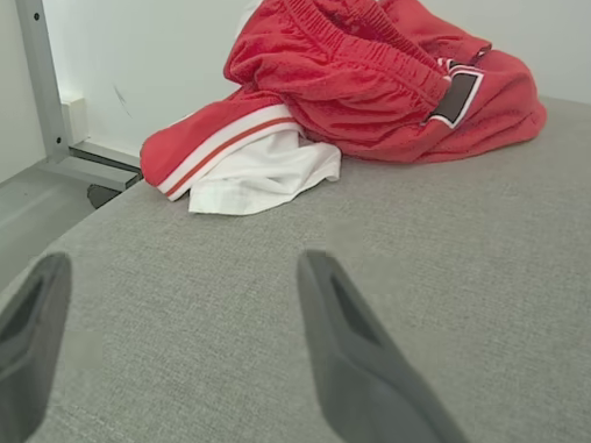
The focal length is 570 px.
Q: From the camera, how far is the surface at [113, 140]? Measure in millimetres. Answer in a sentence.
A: Looking through the camera, the surface at [113, 140] is about 1057 mm away.
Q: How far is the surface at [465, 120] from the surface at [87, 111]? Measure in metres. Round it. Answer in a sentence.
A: The distance separating the surface at [465, 120] and the surface at [87, 111] is roughly 0.83 m.
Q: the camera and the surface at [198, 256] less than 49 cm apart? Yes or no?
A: yes
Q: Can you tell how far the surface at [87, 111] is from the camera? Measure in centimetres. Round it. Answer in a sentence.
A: The distance between the lens and the surface at [87, 111] is 105 cm.
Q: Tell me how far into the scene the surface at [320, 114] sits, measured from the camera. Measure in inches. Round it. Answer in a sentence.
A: The surface at [320, 114] appears at a camera distance of 15 in.
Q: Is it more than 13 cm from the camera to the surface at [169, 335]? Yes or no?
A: yes
